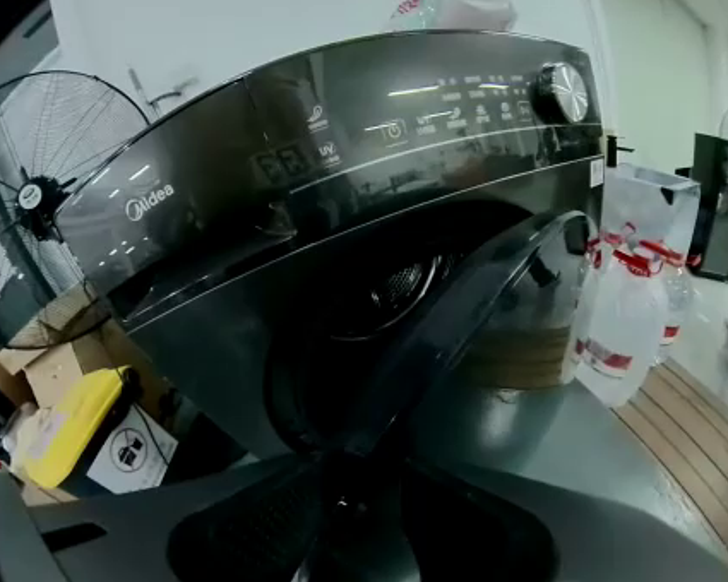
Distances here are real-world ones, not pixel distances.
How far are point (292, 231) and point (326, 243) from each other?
2.8 centimetres

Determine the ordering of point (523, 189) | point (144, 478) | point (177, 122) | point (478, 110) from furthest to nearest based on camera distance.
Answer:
point (144, 478), point (523, 189), point (478, 110), point (177, 122)

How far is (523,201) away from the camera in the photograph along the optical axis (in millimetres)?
239

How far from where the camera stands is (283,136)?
17.0cm

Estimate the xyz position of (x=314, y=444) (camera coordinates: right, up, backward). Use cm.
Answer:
(-7.4, -22.3, -33.5)

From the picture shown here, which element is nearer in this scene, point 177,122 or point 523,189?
point 177,122

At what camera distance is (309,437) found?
0.330m

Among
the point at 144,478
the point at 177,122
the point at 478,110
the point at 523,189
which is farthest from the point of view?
the point at 144,478

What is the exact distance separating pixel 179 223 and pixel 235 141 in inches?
2.95

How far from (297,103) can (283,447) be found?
395 mm

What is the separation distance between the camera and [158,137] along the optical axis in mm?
149

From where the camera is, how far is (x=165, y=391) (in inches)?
44.10

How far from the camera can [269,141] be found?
0.554ft

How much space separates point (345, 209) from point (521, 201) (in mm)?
180

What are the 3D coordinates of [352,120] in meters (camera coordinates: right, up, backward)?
(-0.009, 0.124, -0.175)

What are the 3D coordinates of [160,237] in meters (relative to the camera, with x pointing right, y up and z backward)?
(-0.161, 0.048, -0.177)

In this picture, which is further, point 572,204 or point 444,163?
point 572,204

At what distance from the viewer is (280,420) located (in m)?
0.292

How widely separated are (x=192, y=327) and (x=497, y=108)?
0.333m

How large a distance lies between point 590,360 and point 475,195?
0.797 meters

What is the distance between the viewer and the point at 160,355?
218 mm

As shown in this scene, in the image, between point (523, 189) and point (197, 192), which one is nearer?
point (197, 192)

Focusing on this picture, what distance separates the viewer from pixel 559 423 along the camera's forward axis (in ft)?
2.012
